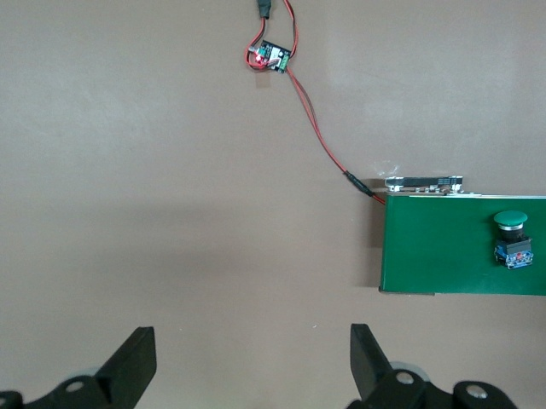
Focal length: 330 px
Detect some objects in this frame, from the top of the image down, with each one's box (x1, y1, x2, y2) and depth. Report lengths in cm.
- green box: [380, 194, 546, 295], 48.6 cm
- green push button: [494, 210, 528, 227], 46.3 cm

